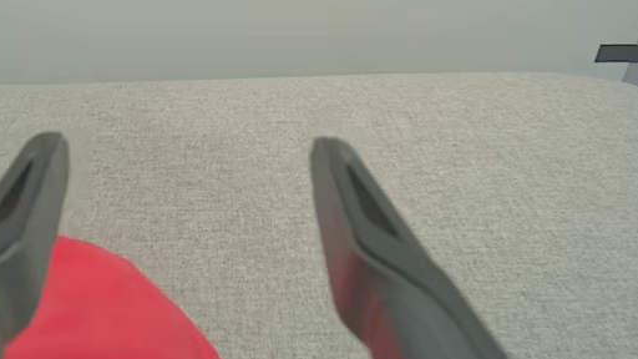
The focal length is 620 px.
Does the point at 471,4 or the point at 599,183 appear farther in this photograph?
the point at 471,4

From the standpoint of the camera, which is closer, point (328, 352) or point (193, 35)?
point (328, 352)

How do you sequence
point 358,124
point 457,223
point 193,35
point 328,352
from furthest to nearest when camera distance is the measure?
point 193,35
point 358,124
point 457,223
point 328,352

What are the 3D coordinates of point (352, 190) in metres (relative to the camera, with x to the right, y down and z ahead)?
(0.005, 0.001, 0.096)

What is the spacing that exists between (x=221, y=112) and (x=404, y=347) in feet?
1.037

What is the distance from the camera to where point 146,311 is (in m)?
0.172

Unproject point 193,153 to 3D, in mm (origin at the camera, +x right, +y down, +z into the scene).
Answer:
(-68, -13, 333)

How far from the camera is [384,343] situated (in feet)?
0.268

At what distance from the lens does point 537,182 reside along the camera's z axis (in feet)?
1.153

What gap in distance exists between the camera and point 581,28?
0.661 metres

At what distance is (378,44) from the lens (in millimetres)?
637

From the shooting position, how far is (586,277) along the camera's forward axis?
0.977ft

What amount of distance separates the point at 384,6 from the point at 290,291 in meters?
0.417

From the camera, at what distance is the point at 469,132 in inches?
15.28

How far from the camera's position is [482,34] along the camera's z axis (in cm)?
64.8

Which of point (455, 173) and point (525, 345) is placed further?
point (455, 173)

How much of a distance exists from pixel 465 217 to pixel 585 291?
55 millimetres

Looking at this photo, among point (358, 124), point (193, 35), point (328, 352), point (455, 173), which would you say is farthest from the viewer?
point (193, 35)

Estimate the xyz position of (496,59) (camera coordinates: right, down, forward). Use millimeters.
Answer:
(176, -124, 670)

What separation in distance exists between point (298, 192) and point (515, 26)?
0.417 meters

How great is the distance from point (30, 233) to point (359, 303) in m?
0.046

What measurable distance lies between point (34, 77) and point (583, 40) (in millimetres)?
563

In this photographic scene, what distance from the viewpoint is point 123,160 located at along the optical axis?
32.1 cm
